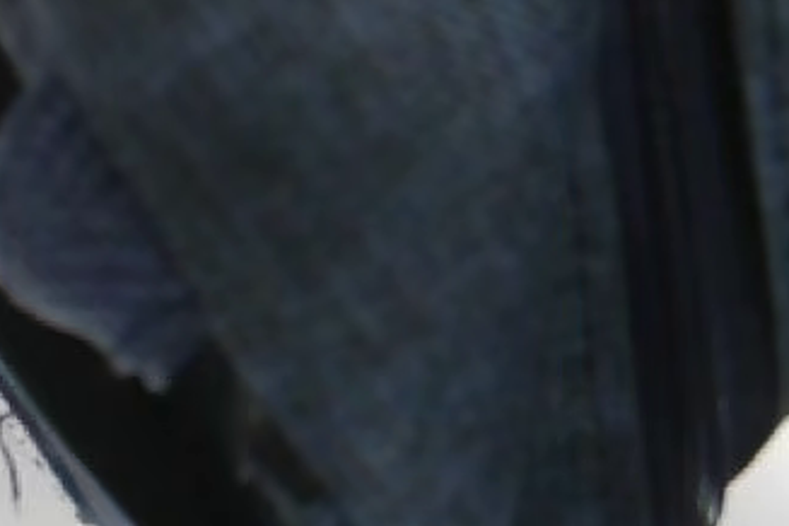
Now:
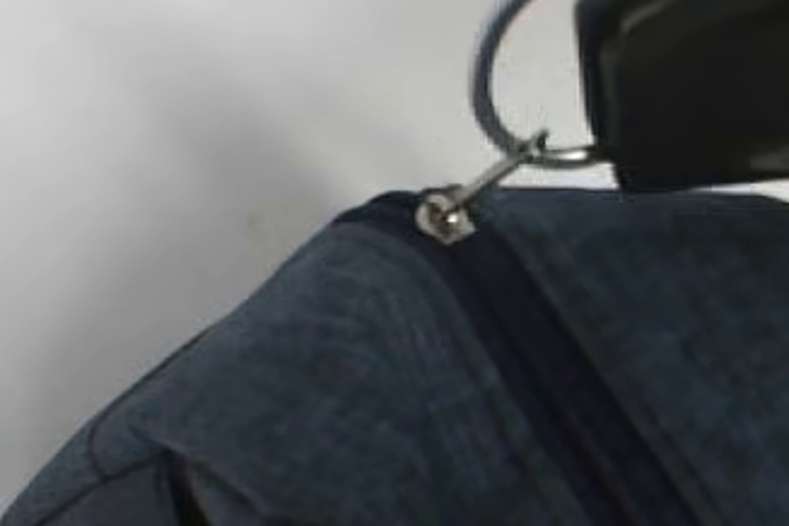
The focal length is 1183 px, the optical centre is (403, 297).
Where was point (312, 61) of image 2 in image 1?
out of view
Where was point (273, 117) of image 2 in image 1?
out of view
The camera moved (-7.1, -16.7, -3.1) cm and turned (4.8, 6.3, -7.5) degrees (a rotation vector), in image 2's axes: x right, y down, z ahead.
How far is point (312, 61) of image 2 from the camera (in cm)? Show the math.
Same point in image 1: out of view, so can't triangulate
Depth by eye ≈ 32.2 cm
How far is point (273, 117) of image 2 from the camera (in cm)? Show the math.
Same point in image 1: out of view, so can't triangulate
Depth by eye ≈ 31.6 cm
